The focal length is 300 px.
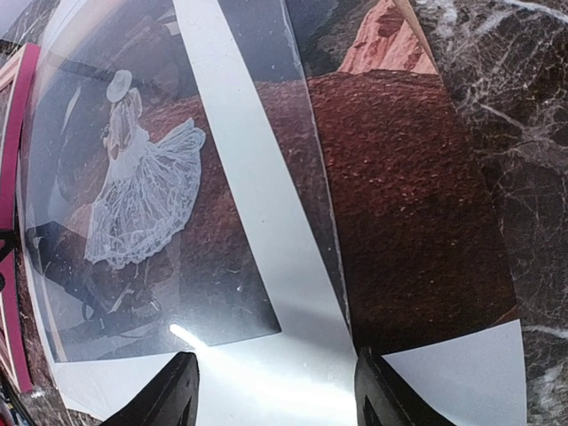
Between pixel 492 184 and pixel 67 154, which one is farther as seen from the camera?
pixel 67 154

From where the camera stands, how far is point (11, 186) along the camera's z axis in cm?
25.5

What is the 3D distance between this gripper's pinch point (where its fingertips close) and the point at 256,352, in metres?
0.02

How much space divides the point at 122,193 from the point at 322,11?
0.436 ft

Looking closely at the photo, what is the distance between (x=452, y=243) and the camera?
8.6 centimetres

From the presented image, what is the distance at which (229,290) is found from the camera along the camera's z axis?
121 millimetres

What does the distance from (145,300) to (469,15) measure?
19.4cm

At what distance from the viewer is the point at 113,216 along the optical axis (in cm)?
15.5

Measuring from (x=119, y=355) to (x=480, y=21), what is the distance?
0.816 ft

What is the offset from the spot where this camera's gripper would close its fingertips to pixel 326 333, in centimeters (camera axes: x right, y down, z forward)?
(1.8, -0.9, 0.9)

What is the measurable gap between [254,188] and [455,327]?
0.09 meters

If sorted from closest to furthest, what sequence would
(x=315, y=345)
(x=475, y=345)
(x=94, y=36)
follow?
1. (x=475, y=345)
2. (x=315, y=345)
3. (x=94, y=36)

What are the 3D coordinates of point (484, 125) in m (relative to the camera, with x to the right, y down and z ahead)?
(0.069, -0.029, 0.082)

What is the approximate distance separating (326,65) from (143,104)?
3.87 inches

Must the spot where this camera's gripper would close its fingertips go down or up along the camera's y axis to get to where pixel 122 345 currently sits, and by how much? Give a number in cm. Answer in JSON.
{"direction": "down", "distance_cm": 2.8}

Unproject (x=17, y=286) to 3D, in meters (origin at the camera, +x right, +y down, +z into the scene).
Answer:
(-0.306, 0.086, 0.262)

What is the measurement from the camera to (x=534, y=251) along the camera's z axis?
0.245ft

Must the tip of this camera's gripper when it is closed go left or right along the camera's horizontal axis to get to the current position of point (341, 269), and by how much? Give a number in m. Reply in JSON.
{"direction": "right", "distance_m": 0.022}

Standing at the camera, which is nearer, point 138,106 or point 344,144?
point 344,144

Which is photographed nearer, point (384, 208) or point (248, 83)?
point (384, 208)

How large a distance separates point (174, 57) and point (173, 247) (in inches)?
3.75

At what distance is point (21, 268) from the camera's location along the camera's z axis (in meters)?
0.25

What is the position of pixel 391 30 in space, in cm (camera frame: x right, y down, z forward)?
(4.2, -6.7, 9.2)

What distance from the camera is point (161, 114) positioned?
13.8 centimetres

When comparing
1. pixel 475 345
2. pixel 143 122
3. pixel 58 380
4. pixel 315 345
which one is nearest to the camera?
pixel 475 345

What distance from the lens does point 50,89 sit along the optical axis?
0.687 feet

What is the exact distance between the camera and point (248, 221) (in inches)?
4.58
